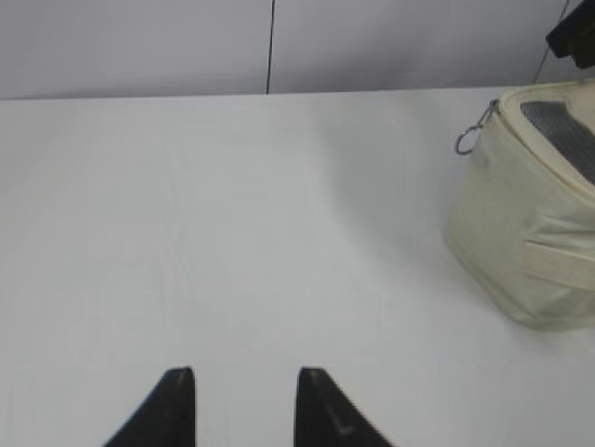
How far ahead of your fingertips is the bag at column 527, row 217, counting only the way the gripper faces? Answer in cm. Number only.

28.8

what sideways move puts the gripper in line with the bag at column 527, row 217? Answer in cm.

right: 20.6

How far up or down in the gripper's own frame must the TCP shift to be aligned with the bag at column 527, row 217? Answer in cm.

down: 4.2

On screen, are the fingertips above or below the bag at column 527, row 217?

below

